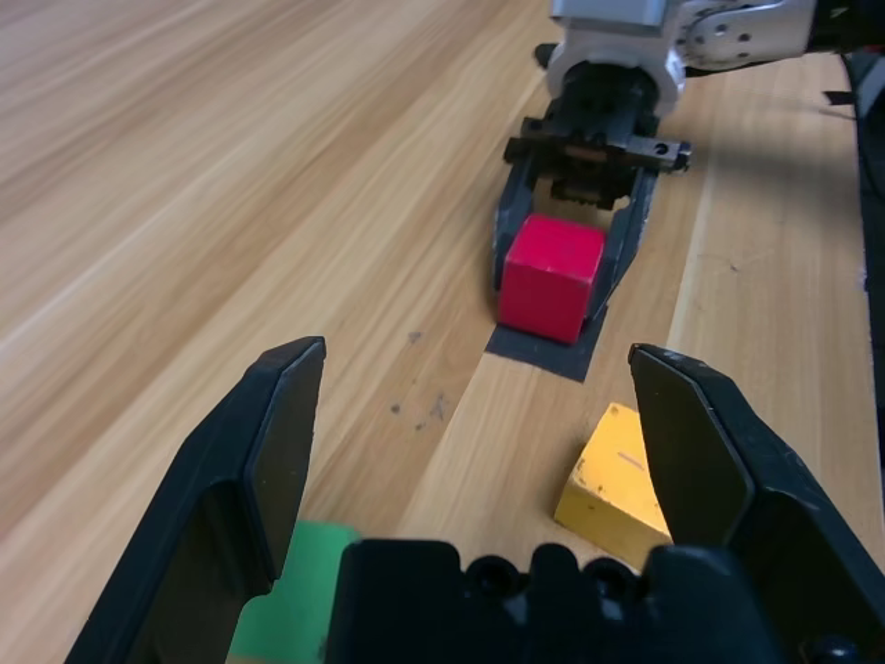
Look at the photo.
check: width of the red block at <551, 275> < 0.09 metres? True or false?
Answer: True.
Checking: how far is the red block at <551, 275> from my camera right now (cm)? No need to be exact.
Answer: Around 24 centimetres.
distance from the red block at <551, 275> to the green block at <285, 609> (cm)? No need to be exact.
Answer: Around 16 centimetres.
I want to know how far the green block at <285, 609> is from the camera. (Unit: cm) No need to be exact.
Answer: Around 15 centimetres.
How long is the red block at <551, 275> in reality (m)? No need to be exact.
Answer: Around 0.06 metres.
